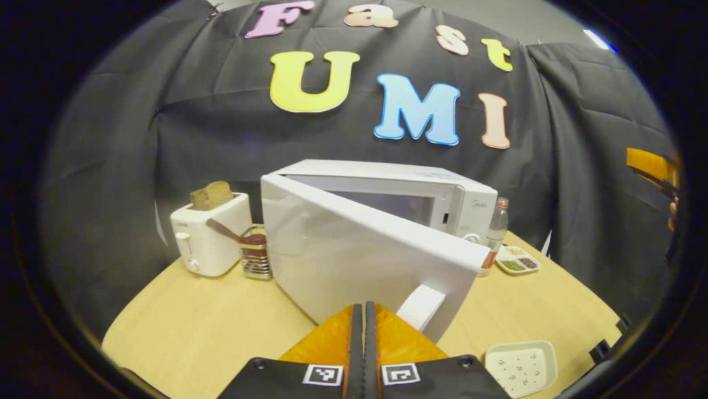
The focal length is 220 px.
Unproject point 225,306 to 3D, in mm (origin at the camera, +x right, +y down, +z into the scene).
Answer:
(-267, 242, 333)

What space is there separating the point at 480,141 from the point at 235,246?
1034mm

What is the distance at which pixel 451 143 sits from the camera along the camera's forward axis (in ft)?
2.71

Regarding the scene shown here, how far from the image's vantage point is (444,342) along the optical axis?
27.5 centimetres

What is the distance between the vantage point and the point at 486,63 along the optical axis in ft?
2.44

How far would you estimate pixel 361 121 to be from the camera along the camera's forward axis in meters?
0.78

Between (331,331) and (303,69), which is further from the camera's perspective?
(303,69)

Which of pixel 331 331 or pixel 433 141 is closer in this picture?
pixel 331 331

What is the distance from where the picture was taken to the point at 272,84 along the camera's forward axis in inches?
27.06

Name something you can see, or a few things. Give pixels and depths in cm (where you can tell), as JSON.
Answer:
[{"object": "door handle", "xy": [421, 306], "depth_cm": 12.2}, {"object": "wire basket", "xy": [256, 259]}]

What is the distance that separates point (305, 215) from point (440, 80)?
920 millimetres

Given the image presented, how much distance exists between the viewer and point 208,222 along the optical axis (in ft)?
1.27

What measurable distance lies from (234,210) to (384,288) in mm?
486

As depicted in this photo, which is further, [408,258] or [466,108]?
[466,108]

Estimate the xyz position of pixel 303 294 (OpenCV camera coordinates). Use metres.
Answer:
(-0.080, 0.167, 0.302)

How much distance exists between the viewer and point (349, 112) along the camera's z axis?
768 millimetres

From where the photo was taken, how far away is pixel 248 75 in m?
0.66

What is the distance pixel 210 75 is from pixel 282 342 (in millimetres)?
1060
